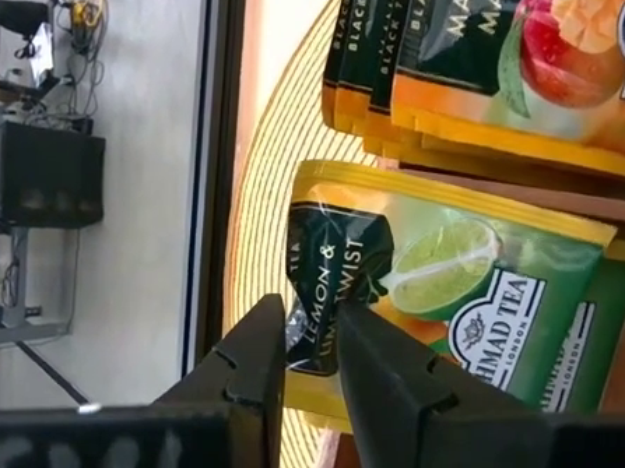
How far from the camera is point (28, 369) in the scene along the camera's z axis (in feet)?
9.673

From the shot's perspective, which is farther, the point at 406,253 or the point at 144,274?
the point at 144,274

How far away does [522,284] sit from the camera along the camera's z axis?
0.332 feet

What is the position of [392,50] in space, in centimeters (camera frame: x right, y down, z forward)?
(2.0, -4.7, 11.8)

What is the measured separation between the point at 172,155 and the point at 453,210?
1864 millimetres

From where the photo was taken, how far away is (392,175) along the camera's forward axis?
3.98 inches

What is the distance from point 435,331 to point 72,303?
2779mm

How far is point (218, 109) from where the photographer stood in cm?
26.0

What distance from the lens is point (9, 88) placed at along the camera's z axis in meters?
2.293

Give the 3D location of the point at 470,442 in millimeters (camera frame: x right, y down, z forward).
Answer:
(17, 22, 50)

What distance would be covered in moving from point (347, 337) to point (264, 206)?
6.42 inches

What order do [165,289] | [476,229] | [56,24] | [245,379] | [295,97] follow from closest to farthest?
[245,379] → [476,229] → [295,97] → [165,289] → [56,24]

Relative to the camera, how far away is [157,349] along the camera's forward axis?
6.189 feet

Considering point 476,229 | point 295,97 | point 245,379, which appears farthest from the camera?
point 295,97

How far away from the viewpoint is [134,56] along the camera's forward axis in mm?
2059

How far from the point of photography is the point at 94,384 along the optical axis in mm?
2285

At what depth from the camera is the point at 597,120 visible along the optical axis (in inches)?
4.30

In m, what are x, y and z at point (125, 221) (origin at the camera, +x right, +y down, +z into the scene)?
(-0.891, -0.060, 2.080)

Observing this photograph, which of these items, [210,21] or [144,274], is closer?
[210,21]

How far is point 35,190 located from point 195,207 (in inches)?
84.24

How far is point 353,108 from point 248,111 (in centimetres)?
15.3

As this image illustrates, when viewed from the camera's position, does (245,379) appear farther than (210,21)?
No

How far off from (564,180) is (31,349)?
3568 mm
